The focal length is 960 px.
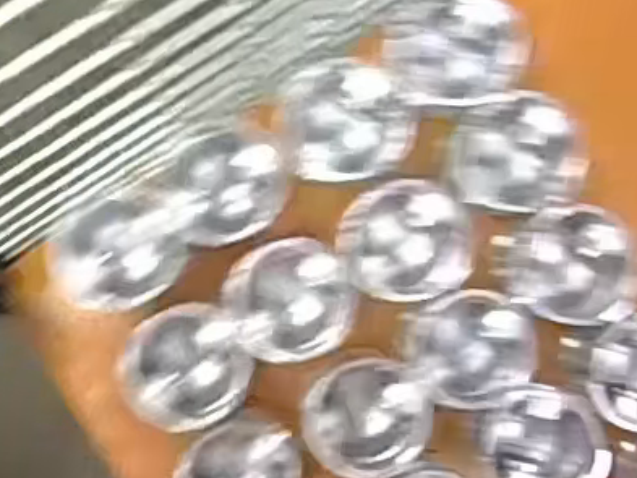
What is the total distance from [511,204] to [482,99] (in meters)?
0.084

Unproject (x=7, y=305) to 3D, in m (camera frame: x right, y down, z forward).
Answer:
(-0.259, 0.055, 0.788)

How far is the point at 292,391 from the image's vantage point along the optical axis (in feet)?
2.504

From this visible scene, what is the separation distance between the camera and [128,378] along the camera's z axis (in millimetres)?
702

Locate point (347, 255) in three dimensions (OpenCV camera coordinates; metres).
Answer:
(0.022, 0.013, 0.721)

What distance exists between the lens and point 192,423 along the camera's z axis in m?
0.715

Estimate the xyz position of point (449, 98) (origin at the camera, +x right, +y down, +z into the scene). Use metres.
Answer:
(0.096, -0.103, 0.716)

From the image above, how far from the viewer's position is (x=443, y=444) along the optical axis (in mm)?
795

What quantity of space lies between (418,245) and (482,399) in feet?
0.428

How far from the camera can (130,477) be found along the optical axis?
2.538 ft

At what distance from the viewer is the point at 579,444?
2.482ft

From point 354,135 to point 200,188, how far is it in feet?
0.420

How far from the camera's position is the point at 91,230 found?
71.4 centimetres

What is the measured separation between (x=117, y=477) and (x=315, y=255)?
0.816 ft

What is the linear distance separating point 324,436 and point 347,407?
31 mm

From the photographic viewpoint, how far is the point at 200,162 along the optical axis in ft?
2.386

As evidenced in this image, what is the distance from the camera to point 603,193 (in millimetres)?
860

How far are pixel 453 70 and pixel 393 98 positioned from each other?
6.6 centimetres
